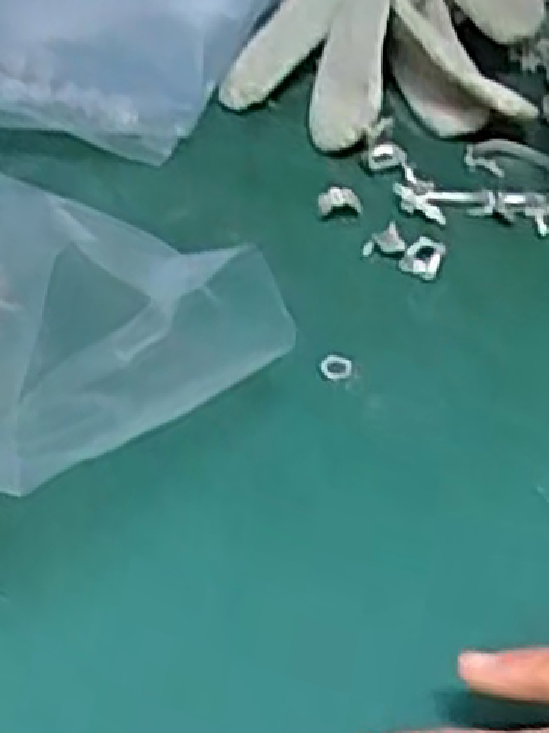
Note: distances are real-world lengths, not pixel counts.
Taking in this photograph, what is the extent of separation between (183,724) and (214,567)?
2.07 inches

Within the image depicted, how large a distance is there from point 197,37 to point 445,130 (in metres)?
0.111

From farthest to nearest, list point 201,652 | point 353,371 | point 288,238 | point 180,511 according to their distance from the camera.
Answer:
1. point 288,238
2. point 353,371
3. point 180,511
4. point 201,652

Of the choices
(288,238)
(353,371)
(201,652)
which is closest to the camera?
(201,652)

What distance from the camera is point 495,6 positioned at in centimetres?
51.2

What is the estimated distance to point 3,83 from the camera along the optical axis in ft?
1.661

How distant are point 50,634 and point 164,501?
0.055 meters

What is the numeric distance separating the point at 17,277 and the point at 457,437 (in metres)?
0.158

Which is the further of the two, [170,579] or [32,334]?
[32,334]

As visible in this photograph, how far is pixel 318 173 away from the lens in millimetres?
476

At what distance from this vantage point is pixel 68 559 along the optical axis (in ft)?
1.109

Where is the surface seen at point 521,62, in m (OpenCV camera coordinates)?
(0.104, -0.129, 0.524)

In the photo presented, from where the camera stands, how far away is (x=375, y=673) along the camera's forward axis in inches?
12.51

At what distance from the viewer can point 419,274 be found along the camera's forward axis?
427 mm

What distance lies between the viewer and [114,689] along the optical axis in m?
0.311

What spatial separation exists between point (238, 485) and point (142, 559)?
38mm

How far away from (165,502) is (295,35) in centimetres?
24.2

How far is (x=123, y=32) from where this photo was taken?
0.514 m

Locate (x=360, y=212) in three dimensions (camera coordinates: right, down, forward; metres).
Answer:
(0.032, -0.057, 0.451)

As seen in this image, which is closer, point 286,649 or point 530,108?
point 286,649

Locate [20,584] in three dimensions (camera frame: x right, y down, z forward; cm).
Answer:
(-7.1, 6.1, 33.2)

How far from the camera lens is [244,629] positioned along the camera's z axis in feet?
1.080

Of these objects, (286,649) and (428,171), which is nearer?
(286,649)
